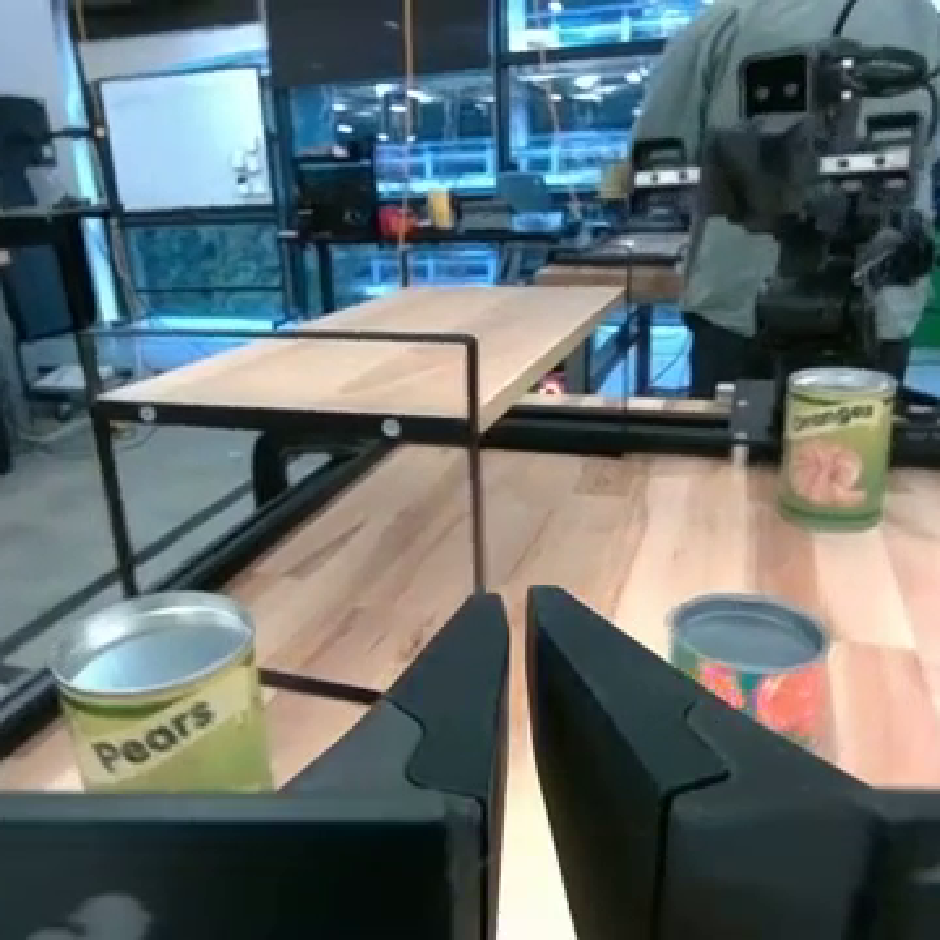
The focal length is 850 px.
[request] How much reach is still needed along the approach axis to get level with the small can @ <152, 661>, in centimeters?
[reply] 15.4 cm from the fingertips.
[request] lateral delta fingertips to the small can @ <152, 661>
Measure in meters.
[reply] I'd say 0.107 m left.
